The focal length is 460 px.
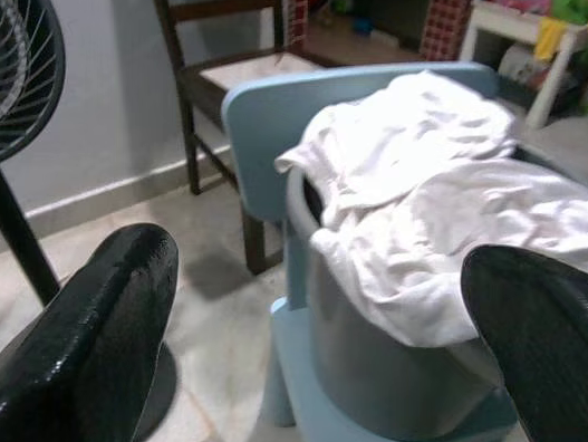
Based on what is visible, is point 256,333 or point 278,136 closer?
point 278,136

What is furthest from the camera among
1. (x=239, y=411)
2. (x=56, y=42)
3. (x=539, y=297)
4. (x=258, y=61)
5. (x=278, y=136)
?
(x=258, y=61)

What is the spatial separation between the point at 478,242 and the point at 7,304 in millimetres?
1151

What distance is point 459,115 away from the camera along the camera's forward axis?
20.62 inches

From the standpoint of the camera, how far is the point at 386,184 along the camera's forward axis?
0.464 meters

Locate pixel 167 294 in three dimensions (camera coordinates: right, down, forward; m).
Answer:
(-0.027, 0.016, 0.097)

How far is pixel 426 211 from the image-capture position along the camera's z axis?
0.422m

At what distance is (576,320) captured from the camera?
0.067 metres

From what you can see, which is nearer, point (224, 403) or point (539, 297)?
point (539, 297)

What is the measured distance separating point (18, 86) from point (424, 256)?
45.9 centimetres

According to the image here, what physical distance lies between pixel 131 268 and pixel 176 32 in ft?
3.978

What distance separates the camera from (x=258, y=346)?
103.0cm

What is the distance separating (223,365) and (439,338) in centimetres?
74.8

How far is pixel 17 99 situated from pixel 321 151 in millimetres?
338

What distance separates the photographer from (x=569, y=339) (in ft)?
0.223

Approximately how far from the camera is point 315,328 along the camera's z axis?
0.560m

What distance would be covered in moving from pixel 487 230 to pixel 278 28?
3.676 feet

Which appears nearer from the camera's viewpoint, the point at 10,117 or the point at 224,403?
the point at 10,117

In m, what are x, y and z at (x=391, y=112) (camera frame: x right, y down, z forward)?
(0.111, -0.125, 0.518)

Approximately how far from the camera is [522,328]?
0.081 meters

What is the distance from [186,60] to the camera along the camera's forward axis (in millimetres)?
1303

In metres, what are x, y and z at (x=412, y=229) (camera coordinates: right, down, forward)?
(0.112, 0.008, 0.425)

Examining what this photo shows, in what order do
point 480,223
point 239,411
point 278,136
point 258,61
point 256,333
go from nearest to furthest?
point 480,223 < point 278,136 < point 239,411 < point 256,333 < point 258,61
